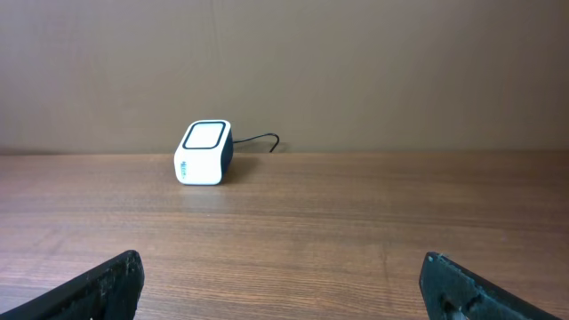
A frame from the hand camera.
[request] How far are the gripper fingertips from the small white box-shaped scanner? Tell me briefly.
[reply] 444 millimeters.
